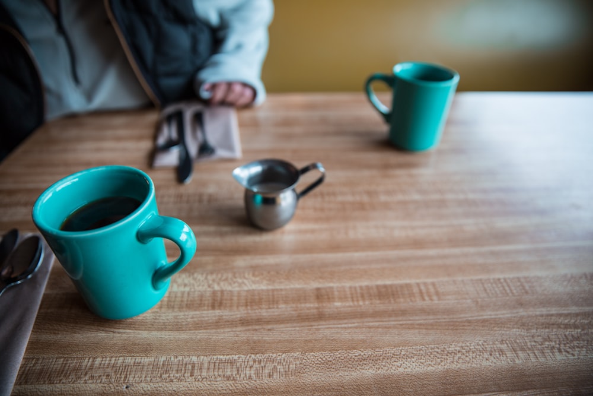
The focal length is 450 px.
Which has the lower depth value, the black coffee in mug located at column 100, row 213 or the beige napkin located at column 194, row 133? black coffee in mug
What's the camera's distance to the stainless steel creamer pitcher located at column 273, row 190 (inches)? 17.0
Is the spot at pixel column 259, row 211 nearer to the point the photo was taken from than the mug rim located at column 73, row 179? No.
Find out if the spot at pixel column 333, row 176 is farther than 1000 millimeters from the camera No.
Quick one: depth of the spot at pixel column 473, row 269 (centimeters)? 38.9
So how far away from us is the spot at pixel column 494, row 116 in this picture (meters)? 0.626
